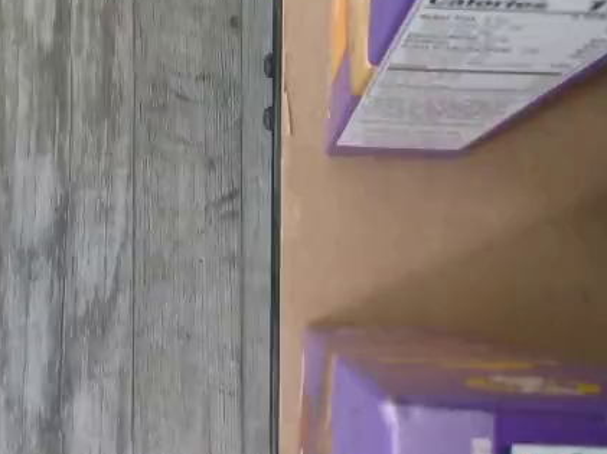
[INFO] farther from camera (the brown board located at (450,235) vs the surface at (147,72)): The surface at (147,72)
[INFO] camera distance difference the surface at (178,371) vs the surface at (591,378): 0.23 m
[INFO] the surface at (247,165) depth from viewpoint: 0.38 m
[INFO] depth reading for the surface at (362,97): 0.21 m
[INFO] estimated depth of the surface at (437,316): 0.31 m
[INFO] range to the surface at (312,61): 0.31 m
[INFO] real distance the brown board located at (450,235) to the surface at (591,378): 0.17 m
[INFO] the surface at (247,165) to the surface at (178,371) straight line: 0.09 m
